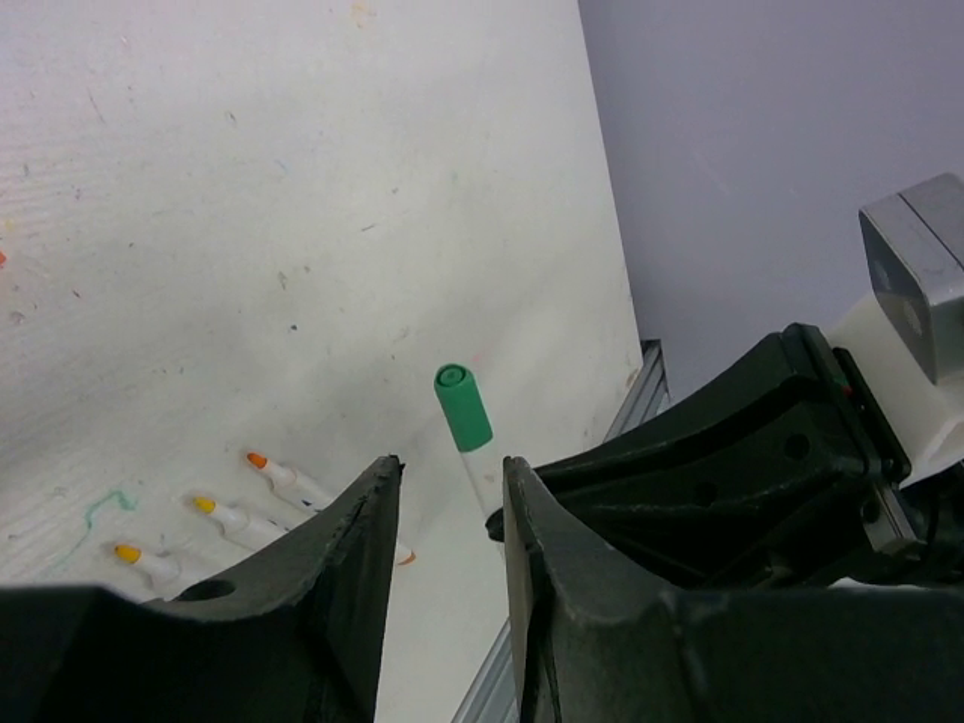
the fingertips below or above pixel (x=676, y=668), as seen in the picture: Above
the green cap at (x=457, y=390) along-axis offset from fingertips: 30 millimeters
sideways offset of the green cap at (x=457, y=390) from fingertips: Left by 2 millimeters
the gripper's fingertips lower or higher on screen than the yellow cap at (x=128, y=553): Higher
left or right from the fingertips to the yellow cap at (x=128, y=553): Left
